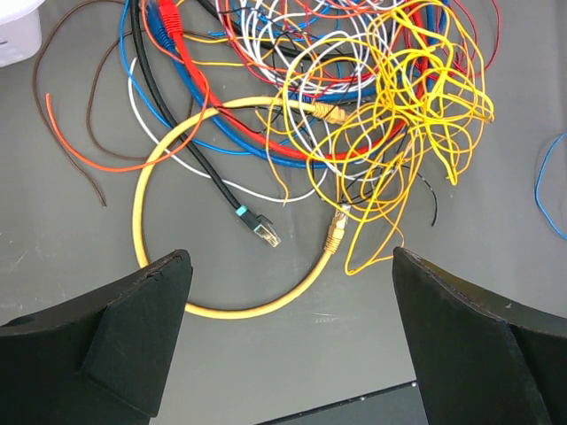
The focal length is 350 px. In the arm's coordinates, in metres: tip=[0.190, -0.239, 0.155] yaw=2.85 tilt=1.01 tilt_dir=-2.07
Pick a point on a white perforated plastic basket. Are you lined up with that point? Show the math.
White perforated plastic basket: pixel (20, 30)
Where the gripper would land, going straight down: (238, 253)
Gap right in the picture ≈ -0.143 m
Gap up in the picture ≈ 0.135 m
Picture right, in the arm's axes = (cos(yaw), sin(yaw)) = (cos(2.85), sin(2.85)) = (-0.958, 0.287)
Picture up, in the arm's axes = (-sin(yaw), cos(yaw)) = (-0.287, -0.958)
Move = gap right · picture right + gap up · picture up = -0.143 · (-0.958, 0.287) + 0.135 · (-0.287, -0.958) = (0.098, -0.170) m
Goal = tip + move = (0.190, -0.239) + (0.098, -0.170) = (0.288, -0.409) m
Length of the move = √(0.098² + (-0.170)²) = 0.196 m
Lined up (within 0.02 m)? 0.196 ≥ 0.02, so no
